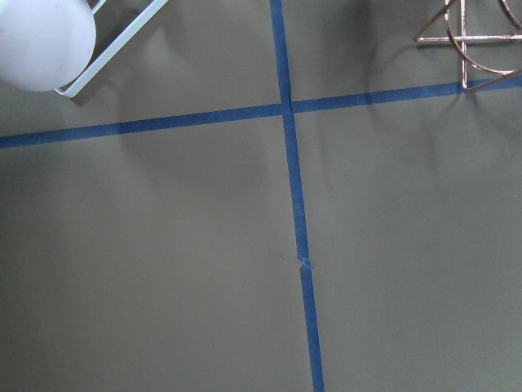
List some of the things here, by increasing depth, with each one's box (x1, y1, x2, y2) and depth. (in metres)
1. white round lamp: [0, 0, 96, 91], 0.213 m
2. copper wire stand: [414, 0, 522, 91], 0.321 m

